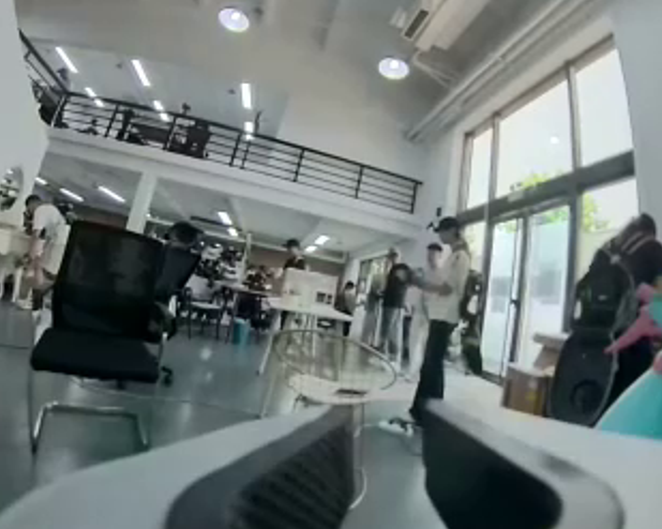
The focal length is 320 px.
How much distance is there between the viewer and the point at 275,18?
5.12m

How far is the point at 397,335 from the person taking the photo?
401.7 centimetres

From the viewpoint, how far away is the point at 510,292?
3.73 meters

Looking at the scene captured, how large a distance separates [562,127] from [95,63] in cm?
864.4

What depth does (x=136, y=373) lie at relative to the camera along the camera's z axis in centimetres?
112.7

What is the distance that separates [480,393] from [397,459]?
1.92 m

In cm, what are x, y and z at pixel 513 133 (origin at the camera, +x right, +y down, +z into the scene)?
(275.6, -200.3, 421.9)

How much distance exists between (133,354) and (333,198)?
4.64 metres

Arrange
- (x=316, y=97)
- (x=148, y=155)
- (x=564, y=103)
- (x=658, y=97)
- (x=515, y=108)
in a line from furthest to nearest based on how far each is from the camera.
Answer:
(x=316, y=97) → (x=148, y=155) → (x=515, y=108) → (x=564, y=103) → (x=658, y=97)

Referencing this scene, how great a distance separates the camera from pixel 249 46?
5.41 m

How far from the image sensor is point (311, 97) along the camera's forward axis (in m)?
5.72

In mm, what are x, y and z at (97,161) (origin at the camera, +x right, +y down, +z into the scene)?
(-4004, -1671, 4805)

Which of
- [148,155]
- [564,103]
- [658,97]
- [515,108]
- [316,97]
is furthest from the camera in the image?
[316,97]

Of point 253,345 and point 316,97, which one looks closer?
point 253,345

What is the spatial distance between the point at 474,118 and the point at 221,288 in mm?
4966

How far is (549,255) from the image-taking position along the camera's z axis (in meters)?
3.29

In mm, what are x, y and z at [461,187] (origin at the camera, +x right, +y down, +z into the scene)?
(2292, -1362, 5282)

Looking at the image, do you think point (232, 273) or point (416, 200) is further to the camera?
point (416, 200)

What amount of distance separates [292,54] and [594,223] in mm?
5865

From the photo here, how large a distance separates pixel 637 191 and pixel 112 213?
30.559 ft

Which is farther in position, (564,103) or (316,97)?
(316,97)

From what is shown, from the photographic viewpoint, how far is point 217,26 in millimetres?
5198

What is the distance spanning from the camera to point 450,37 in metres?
3.94
